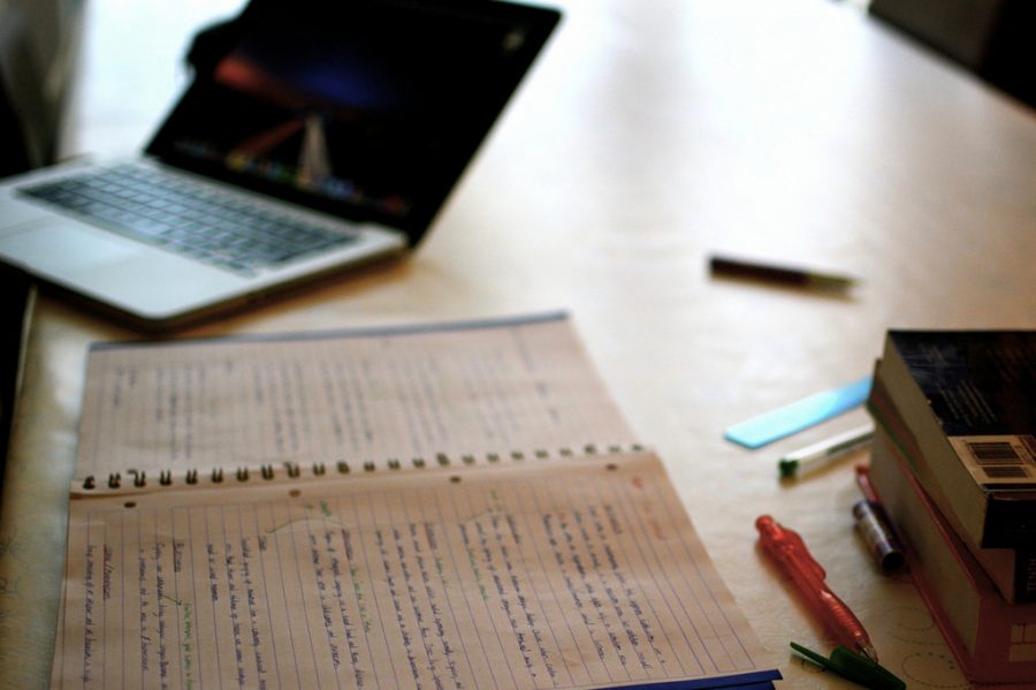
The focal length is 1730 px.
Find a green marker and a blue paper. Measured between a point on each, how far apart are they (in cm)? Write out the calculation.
Green marker: pixel (823, 452), depth ≈ 103.4 cm
Blue paper: pixel (799, 415), depth ≈ 107.7 cm
Difference in the image plane ≈ 2.2 cm
Depth difference = 107.7 - 103.4 = 4.3 cm
Straight-line distance = √(difference in the image plane² + depth difference²) = √(2.2² + 4.3²) = 4.8 cm
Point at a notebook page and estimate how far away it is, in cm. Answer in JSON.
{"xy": [343, 399], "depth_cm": 106.2}
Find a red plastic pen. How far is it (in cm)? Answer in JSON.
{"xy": [814, 585], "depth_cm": 91.9}
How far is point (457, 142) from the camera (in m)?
1.252
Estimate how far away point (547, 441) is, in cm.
102.7
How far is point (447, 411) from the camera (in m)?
1.055
